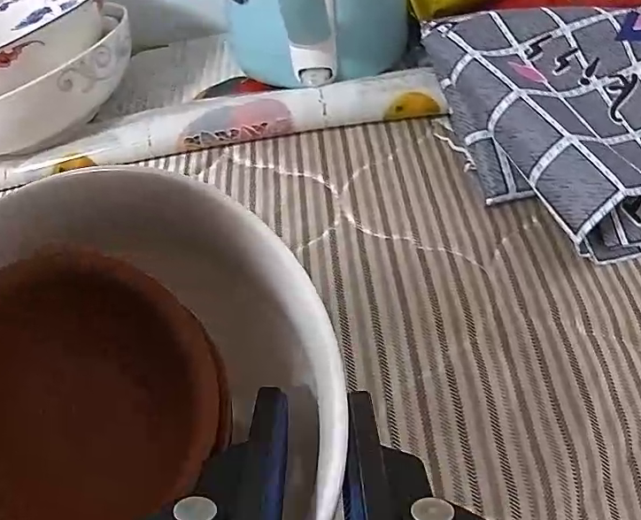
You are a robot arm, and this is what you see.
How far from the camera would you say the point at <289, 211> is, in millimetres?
About 329 millimetres
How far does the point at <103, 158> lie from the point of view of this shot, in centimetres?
About 36.4 centimetres
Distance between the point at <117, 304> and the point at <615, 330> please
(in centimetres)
About 24.4 centimetres
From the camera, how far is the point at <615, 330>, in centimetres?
About 25.5 centimetres
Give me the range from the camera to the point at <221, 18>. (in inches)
About 19.5 inches
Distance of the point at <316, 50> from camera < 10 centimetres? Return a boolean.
False
